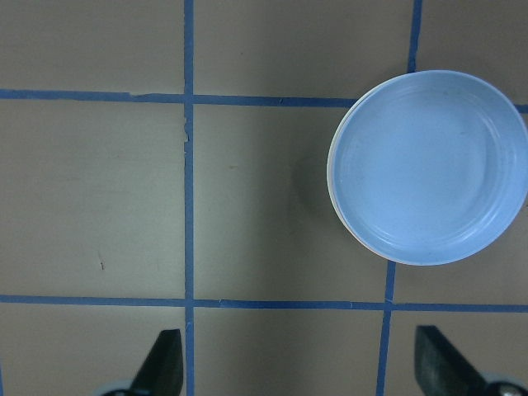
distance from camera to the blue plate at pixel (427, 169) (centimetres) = 43.3
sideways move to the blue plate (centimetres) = 16.8 to the right
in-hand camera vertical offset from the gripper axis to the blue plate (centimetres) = 6.0 up
